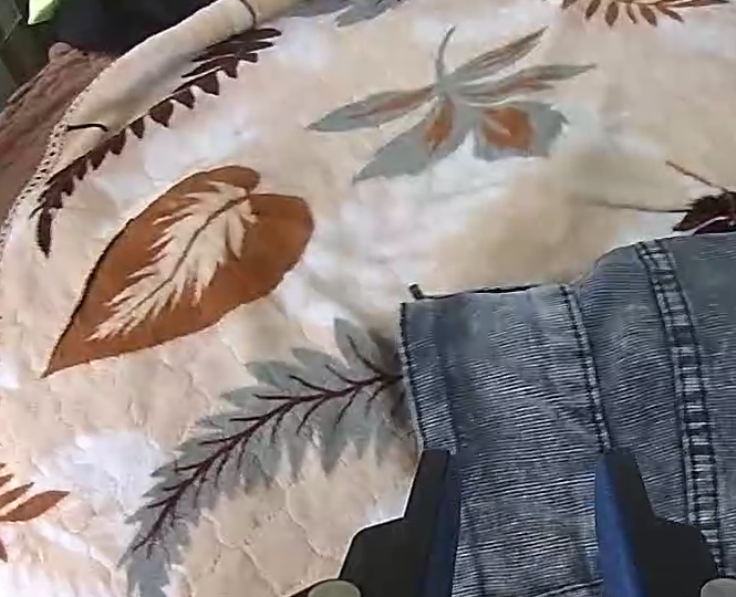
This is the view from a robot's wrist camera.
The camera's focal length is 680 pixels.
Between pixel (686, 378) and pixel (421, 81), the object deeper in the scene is pixel (421, 81).
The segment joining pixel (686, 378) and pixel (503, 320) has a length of 73 mm.
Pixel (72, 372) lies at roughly 343 mm from the camera.
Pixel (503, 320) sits 254 mm from the camera.
